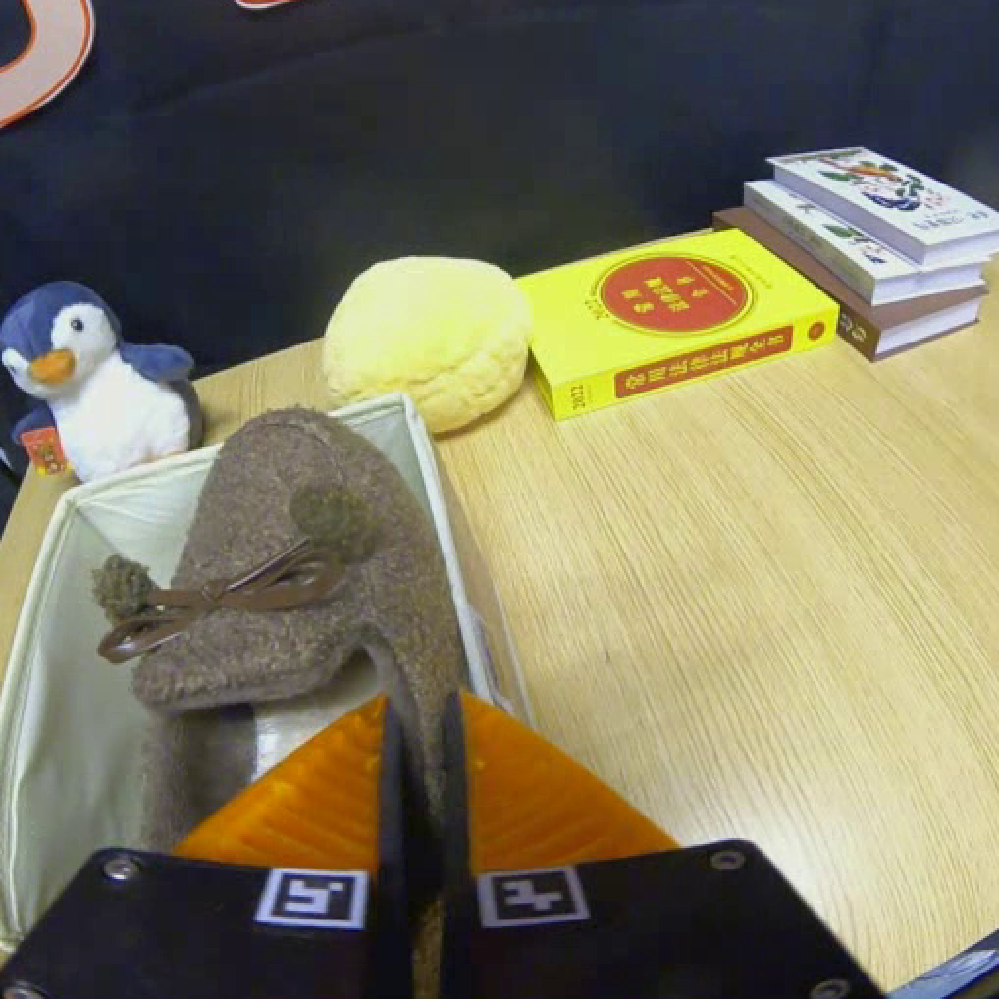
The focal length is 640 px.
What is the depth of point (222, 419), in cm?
59.4
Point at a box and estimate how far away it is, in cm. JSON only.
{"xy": [36, 689], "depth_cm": 21.6}
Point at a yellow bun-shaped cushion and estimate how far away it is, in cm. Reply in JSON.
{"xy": [428, 336], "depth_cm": 43.7}
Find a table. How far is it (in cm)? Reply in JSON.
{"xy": [880, 591], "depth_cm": 30.4}
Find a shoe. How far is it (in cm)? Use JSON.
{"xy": [291, 572], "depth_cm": 15.7}
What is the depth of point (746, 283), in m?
0.507
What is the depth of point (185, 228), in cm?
64.0
